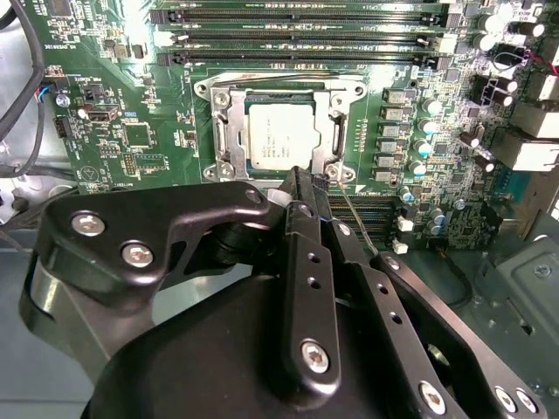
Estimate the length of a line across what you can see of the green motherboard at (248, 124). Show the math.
Actual span ≈ 28.5 cm
Edge pixels: (55, 124), (507, 124)
Span in pixels = 507 - 55 = 452 px
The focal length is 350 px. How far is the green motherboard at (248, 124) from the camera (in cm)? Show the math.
Depth = focal length · actual span / span in pixels = 350 · 28.5 / 452 = 22.1 cm
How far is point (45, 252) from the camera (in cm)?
6.8
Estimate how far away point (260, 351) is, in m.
0.068
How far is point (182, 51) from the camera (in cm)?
19.2
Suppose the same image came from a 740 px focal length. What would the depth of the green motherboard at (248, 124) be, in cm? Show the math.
Depth = focal length · actual span / span in pixels = 740 · 28.5 / 452 = 46.7 cm
